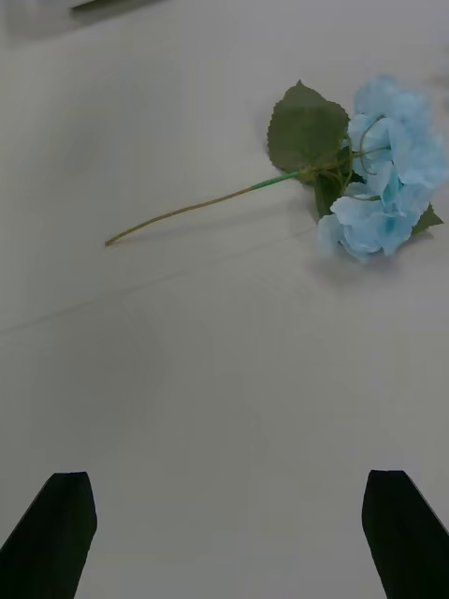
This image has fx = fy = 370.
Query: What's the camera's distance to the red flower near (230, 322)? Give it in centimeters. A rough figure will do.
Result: no red flower in this image
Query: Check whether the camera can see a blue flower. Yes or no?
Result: yes
